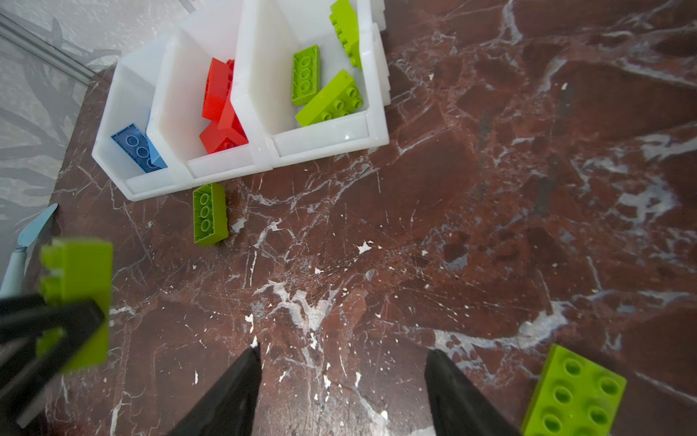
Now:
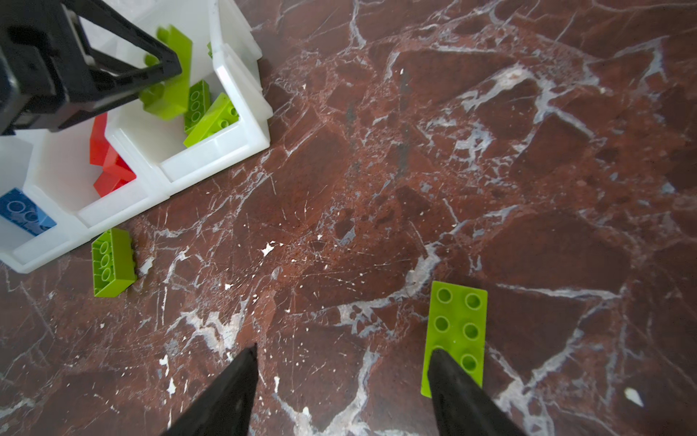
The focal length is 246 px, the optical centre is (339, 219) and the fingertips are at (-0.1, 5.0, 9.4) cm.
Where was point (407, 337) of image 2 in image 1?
[509, 387]
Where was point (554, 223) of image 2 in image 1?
out of view
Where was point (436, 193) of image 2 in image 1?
[579, 247]
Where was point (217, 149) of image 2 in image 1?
[335, 135]
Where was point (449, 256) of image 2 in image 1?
[580, 322]
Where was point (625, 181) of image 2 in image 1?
out of view
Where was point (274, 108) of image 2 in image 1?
[391, 95]
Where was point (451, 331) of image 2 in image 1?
[572, 406]
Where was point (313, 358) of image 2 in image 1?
[398, 370]
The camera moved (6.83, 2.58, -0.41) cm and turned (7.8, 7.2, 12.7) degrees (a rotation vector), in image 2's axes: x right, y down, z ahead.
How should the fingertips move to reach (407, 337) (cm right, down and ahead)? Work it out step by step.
Same point in image 1: (509, 387)
Lens distortion: small
With the camera's turn undone = (509, 387) rotated by (-7.8, -7.2, -12.7) degrees = (515, 383)
Disparity in x = 515 - 407 = 108 px
Pixels from centre = 515 - 339 = 176 px
Depth = (focal length · move right - pixels from centre · move ahead) / disparity = (246 · 6.83 - 176 · (-0.41)) / 108 = (1680.18 - (-72.16)) / 108 = 1752.34 / 108 = 16.2 cm
Right of the camera ≈ 4.5 cm
Down from the camera ≈ 7.2 cm
Offset = (right, down, depth) - fingertips = (4.5, 7.2, 16.2) - (-0.1, 5.0, 9.4) = (4.6, 2.2, 6.8) cm
Between the fingers? no
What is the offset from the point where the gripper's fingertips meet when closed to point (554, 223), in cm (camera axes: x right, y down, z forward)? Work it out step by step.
Same point in image 1: out of view, so can't triangulate
Depth by eye ≈ 15.5 cm
Right of the camera = (x - centre x) · depth / focal length = (554 - 339) · 15.5 / 246 = 13.5 cm
Down from the camera = (y - centre y) · depth / focal length = (223 - 219) · 15.5 / 246 = 0.3 cm
Offset = (right, down, depth) - fingertips = (13.5, 0.3, 15.5) - (-0.1, 5.0, 9.4) = (13.6, -4.7, 6.1) cm
Between the fingers? no
